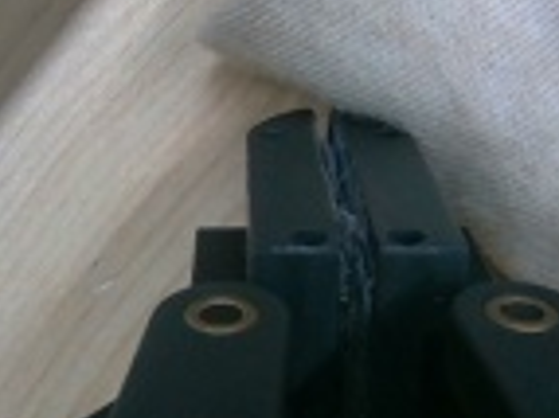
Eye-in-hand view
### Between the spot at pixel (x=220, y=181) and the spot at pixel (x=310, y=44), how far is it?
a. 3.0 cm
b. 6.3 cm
a.

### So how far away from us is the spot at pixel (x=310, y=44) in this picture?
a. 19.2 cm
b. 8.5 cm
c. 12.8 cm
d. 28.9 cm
b.

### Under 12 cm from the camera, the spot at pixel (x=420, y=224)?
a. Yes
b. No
a.

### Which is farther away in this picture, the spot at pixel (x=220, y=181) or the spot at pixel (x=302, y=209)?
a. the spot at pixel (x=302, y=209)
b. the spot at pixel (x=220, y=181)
b.

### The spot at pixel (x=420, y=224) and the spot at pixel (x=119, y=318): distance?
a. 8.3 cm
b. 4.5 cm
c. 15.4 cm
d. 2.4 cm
b.

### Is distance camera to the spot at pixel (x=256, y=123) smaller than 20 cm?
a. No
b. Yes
b.

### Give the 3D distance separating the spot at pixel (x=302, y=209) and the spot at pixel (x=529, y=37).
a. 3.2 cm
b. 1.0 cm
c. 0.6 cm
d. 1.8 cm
a.

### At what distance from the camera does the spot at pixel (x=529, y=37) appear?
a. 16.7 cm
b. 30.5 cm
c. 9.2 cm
c.

